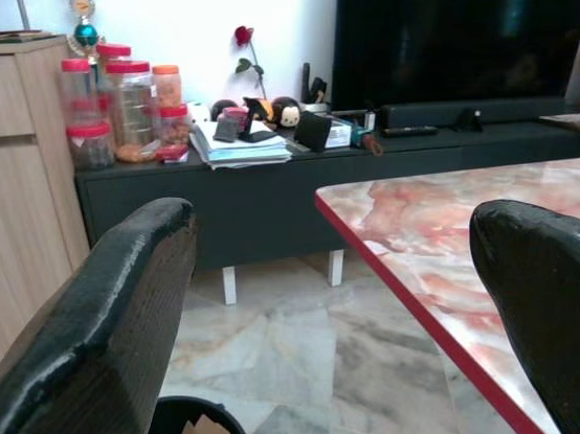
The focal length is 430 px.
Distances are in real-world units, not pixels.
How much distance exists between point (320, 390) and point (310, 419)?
101mm

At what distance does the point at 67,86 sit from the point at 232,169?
466 mm

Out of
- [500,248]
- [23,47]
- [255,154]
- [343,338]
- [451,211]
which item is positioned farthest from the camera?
[343,338]

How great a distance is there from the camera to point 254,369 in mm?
1241

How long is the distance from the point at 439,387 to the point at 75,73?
126.9cm

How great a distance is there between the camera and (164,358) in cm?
8.1

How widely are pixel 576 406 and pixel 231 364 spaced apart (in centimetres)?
127.2

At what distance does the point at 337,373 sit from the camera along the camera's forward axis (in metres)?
1.23

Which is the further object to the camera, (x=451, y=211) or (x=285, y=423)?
(x=285, y=423)

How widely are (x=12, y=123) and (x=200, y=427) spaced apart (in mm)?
700

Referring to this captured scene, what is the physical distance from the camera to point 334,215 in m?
0.48

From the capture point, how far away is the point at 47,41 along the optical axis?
100.7 centimetres

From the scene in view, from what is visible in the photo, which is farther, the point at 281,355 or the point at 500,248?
the point at 281,355

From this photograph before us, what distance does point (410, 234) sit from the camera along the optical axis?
428 mm

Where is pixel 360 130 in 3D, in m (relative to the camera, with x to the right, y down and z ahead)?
(0.211, -0.264, 1.304)

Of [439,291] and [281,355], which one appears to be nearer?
[439,291]

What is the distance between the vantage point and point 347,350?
131.4 cm

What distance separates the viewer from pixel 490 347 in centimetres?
28.0

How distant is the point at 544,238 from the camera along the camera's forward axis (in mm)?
79

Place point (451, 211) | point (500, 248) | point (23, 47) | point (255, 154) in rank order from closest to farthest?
1. point (500, 248)
2. point (451, 211)
3. point (23, 47)
4. point (255, 154)

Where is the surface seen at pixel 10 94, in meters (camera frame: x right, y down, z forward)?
(-0.550, -0.241, 0.811)

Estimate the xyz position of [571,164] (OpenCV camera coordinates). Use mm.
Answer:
(415, -77, 648)

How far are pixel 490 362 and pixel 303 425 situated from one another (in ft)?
3.03
